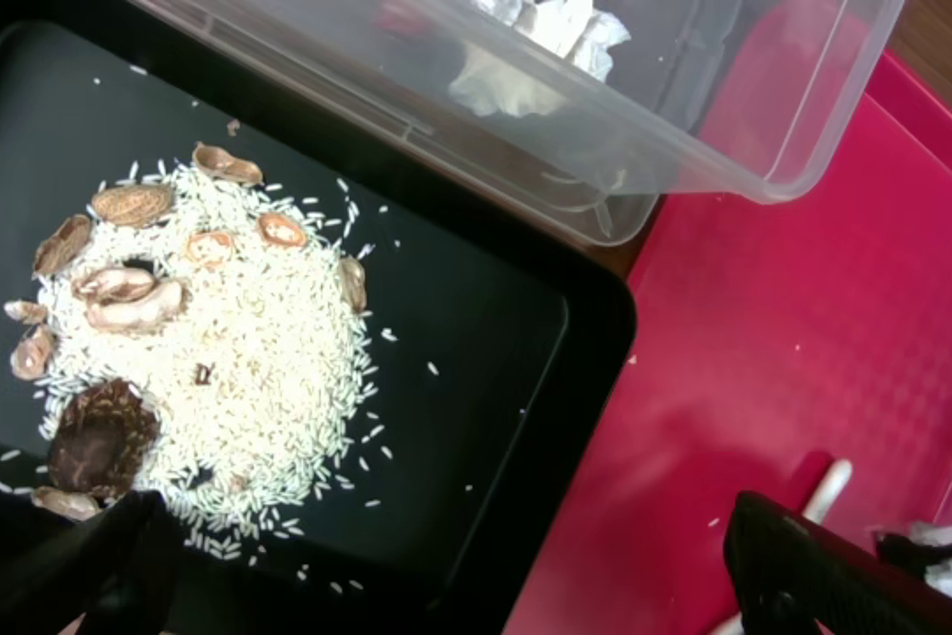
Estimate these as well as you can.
How far past the fingertips, in the pointing direction, is the red serving tray at (827,302)?
A. 45.5 centimetres B. 21.8 centimetres C. 95.1 centimetres
B.
Tell me if the red serving tray at (827,302) is further right than the fingers.
A. No B. Yes
B.
Exercise: find the lateral displacement from the fingertips to the shallow black rectangular tray at (501,309).
A. right 2.2 centimetres B. left 2.2 centimetres
A.
gripper pushed 20 centimetres where it points... still short of the shallow black rectangular tray at (501,309)?
A. Yes B. No
B.
